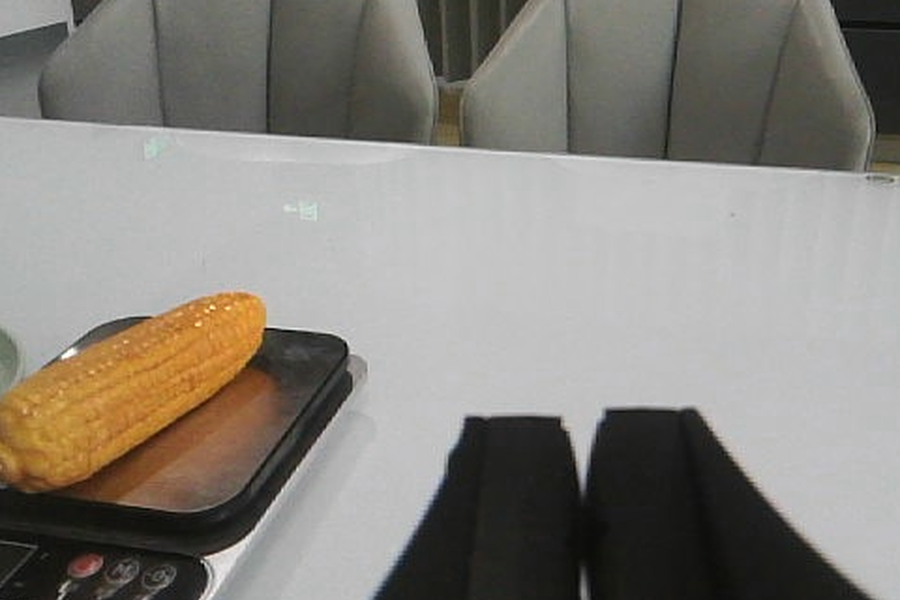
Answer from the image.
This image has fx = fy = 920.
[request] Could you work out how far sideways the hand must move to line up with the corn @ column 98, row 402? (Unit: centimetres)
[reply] Left: 18.4 cm
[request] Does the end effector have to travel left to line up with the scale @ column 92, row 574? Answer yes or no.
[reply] Yes
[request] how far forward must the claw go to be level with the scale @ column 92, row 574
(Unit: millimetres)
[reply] About 174 mm
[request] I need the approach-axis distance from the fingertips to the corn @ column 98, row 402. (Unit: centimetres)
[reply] About 21.5 cm
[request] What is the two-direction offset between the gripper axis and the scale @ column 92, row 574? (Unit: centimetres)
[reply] Left: 17.5 cm and down: 16.6 cm
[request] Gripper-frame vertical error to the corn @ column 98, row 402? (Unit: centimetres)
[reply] Down: 11.9 cm
